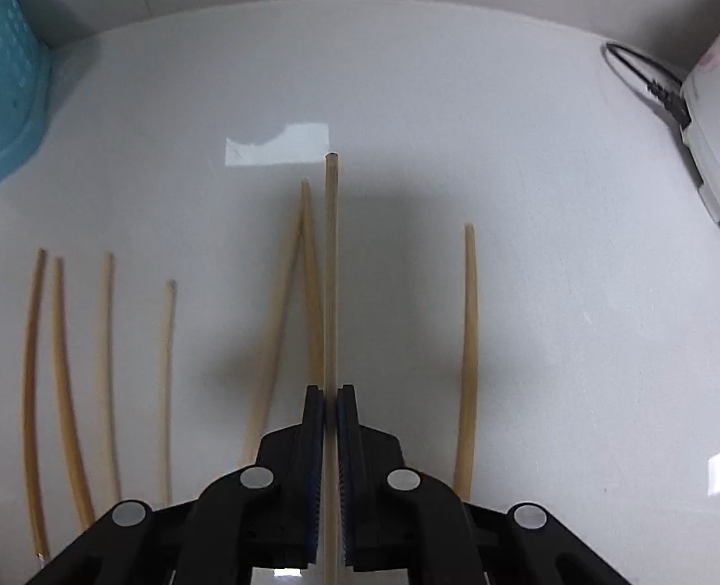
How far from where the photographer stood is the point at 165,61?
0.252 m

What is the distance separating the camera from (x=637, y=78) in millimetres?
290

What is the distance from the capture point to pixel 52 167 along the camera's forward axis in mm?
217

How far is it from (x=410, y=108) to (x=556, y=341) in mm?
170

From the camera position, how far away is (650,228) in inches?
9.23

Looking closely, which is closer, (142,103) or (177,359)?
(177,359)

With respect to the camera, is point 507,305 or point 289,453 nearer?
point 289,453

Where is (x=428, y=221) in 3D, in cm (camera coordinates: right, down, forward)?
(3.8, -3.9, 21.9)

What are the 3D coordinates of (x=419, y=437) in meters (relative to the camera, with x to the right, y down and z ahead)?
(0.029, 0.068, 0.183)

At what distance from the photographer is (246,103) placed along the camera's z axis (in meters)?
0.240

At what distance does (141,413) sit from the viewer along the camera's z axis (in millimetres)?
175

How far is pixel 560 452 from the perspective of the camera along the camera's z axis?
18.3cm

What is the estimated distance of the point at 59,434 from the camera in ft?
0.542

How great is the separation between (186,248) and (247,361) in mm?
71

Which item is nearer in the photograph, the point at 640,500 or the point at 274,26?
the point at 640,500

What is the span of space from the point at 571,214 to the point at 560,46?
192mm

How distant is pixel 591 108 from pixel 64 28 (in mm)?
467
